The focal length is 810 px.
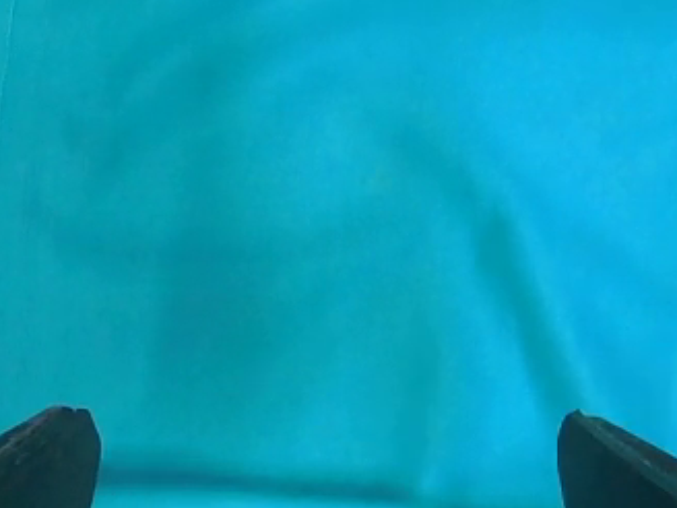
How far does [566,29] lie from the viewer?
225 millimetres

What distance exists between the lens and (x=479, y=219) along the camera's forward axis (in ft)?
0.726

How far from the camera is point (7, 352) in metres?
0.205

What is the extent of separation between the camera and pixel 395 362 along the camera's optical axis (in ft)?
0.727

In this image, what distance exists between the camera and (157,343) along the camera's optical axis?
0.210 meters

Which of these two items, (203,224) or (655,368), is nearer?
(203,224)

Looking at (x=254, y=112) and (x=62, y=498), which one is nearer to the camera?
(x=62, y=498)

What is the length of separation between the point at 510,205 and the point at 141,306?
102 mm

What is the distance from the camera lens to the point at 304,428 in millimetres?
218

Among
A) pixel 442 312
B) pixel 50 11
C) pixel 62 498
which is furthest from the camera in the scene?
pixel 442 312

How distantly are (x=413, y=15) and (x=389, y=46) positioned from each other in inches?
0.43

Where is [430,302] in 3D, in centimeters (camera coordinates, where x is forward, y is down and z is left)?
(22.2, 1.3, -2.5)

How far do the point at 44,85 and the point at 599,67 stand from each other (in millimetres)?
145

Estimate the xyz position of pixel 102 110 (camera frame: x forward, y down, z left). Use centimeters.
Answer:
(20.5, -3.5, 5.9)

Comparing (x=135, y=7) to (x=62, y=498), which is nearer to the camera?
(x=62, y=498)

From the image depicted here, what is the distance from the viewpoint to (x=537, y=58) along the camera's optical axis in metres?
0.222

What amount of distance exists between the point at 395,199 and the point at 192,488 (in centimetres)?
9.4

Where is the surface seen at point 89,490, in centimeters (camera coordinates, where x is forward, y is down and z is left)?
(14.3, 4.3, 4.5)

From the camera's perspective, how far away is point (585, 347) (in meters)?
0.230

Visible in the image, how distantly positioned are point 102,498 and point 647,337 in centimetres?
15.9

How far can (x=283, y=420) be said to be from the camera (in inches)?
8.54

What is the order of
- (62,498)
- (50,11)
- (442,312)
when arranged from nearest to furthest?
(62,498), (50,11), (442,312)

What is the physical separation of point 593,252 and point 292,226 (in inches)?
3.35
